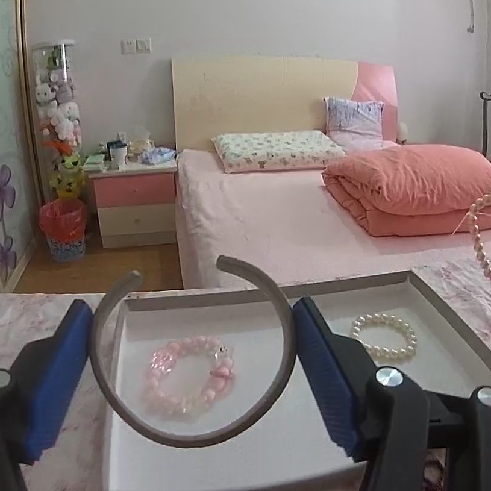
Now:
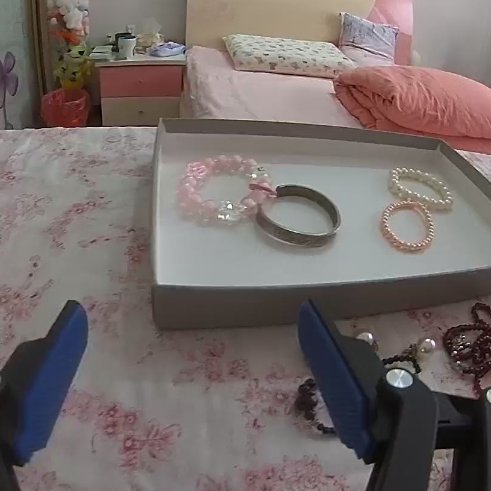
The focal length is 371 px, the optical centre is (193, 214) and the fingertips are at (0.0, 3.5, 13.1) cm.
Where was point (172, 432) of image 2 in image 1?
out of view
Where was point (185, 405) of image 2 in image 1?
out of view
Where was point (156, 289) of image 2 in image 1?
out of view
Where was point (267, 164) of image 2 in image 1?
[232, 336]
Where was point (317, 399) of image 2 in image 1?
out of view
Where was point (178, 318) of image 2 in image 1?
out of view
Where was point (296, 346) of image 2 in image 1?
out of view
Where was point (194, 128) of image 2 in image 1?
[159, 305]
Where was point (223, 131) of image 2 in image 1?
[188, 305]
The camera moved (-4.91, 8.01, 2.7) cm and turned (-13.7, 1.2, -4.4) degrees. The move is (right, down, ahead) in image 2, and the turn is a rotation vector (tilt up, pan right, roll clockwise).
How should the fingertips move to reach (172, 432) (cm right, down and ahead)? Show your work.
Match in image 1: out of view, so can't triangulate
Estimated depth ≈ 14.5 cm
Right of the camera ≈ -0.9 cm
Down from the camera ≈ 9.7 cm
Offset = (right, down, depth) - fingertips = (-0.9, 9.7, 14.5) - (0.0, 3.5, 13.1) = (-0.9, 6.2, 1.4) cm
Between the fingers? no
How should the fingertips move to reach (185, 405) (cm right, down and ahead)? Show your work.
Match in image 1: out of view, so can't triangulate
Estimated depth ≈ 15.7 cm
Right of the camera ≈ -0.4 cm
Down from the camera ≈ 8.9 cm
Offset = (right, down, depth) - fingertips = (-0.4, 8.9, 15.7) - (0.0, 3.5, 13.1) = (-0.4, 5.4, 2.6) cm
Between the fingers? no
